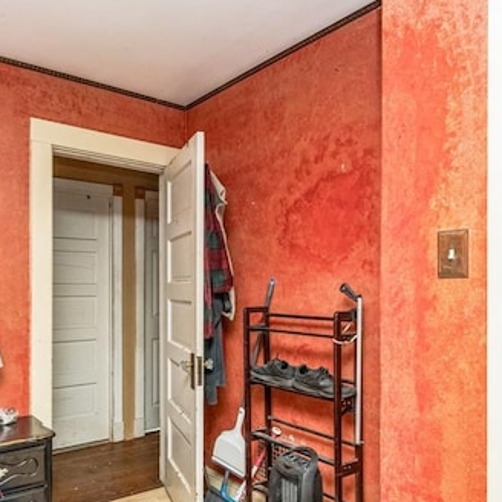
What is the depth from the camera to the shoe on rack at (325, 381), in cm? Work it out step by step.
Edges: (294, 376), (354, 389)
Actual size across the line of sight: about 26.5 cm
Size in pixels = sqrt((354 - 294)^2 + (389 - 376)^2) = 61 px
Focal length: about 480 px
Distance from the camera = focal length * actual size / size in pixels = 480 * 26.5 / 61 = 208.5 cm
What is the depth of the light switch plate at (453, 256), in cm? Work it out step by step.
Edges: (453, 229), (453, 278)
Actual size across the line of sight: about 10.7 cm
Size in pixels = 278 - 229 = 49 px
Distance from the camera = focal length * actual size / size in pixels = 480 * 10.7 / 49 = 104.8 cm
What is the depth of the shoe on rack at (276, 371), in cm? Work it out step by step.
Edges: (251, 367), (294, 380)
Actual size across the line of sight: about 20.2 cm
Size in pixels = sqrt((294 - 251)^2 + (380 - 367)^2) = 45 px
Distance from the camera = focal length * actual size / size in pixels = 480 * 20.2 / 45 = 215.5 cm
